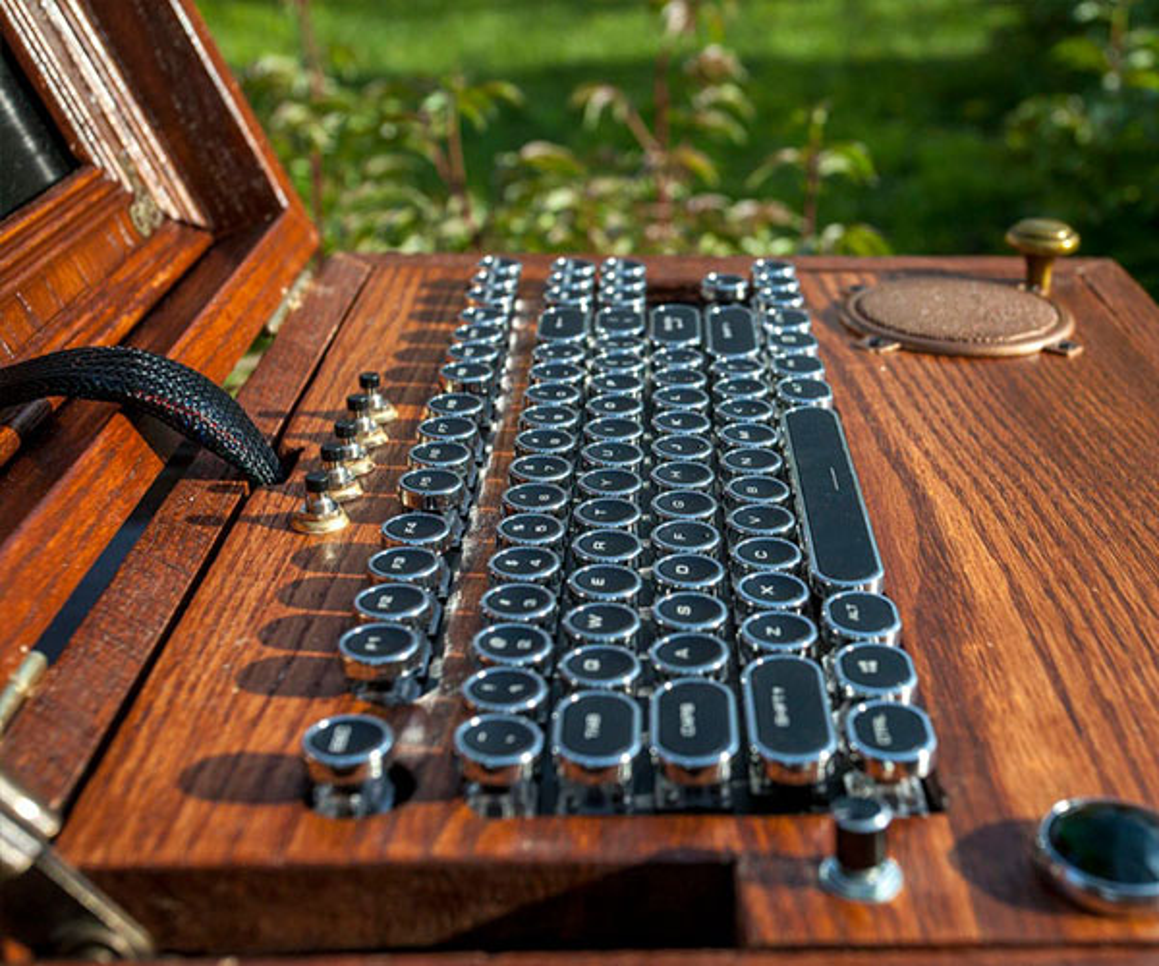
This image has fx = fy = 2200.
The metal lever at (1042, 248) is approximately 0.9in in width.
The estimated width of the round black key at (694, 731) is 0.7in.
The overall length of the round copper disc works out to 2.8in.
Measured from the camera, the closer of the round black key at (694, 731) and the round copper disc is the round black key.
